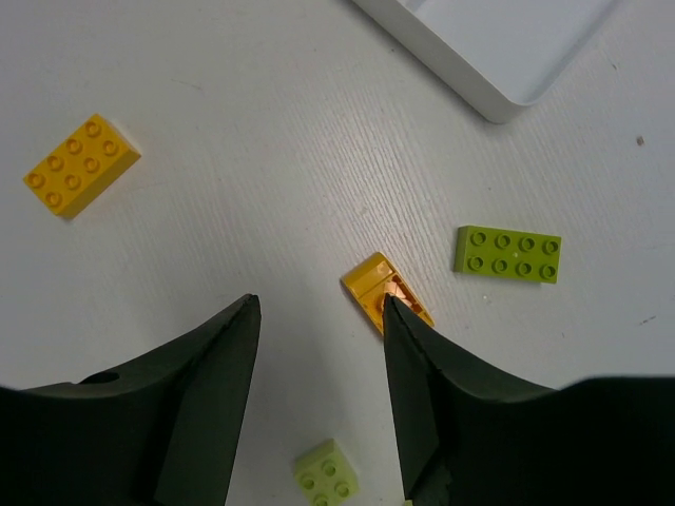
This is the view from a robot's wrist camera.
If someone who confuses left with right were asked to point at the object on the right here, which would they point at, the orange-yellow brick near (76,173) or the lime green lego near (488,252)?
the orange-yellow brick

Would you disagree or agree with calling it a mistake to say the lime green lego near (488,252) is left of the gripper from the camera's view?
agree

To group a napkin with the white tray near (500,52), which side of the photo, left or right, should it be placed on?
right

